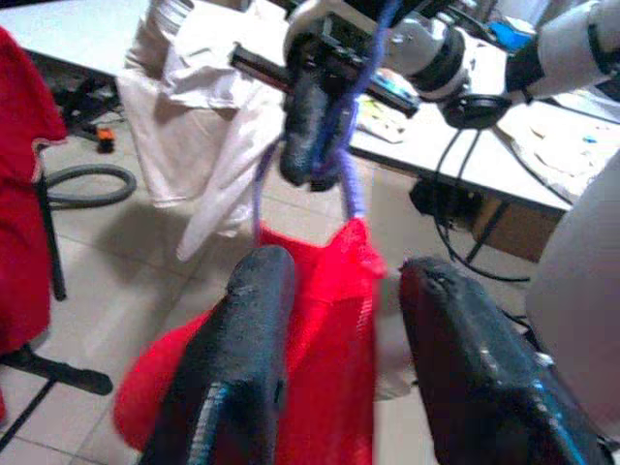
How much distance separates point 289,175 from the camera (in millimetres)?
185

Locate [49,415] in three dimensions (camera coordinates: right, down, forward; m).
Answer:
(-0.576, 0.401, 0.853)

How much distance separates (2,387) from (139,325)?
30.6 cm

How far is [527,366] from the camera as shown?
59 mm

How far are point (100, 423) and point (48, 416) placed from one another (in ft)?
0.36

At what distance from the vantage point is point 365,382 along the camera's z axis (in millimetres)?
91

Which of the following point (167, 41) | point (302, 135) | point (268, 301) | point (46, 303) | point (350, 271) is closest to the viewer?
point (268, 301)

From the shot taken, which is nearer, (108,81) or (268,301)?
(268,301)

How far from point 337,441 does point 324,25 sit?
0.686ft

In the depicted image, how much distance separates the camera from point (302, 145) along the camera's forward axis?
0.19m

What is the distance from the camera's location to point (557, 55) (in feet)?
1.02

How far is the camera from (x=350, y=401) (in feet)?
0.29

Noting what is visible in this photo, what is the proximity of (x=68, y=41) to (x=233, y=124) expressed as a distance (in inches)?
13.76

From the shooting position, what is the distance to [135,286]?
1.15 meters

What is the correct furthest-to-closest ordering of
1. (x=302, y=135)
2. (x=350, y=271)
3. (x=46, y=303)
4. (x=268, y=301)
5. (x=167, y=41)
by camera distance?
(x=46, y=303), (x=167, y=41), (x=302, y=135), (x=350, y=271), (x=268, y=301)

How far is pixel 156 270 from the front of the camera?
47.61 inches

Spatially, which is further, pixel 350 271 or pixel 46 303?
pixel 46 303

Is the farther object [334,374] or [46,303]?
[46,303]

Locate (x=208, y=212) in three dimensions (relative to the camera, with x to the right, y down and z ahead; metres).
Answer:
(-0.180, -0.036, 0.685)

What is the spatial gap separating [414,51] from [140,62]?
0.52 metres

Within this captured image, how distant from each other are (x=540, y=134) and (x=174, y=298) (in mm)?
1040

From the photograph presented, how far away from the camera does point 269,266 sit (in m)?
0.09

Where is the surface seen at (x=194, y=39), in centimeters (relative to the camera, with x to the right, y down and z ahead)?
(-17.5, -29.0, 57.7)
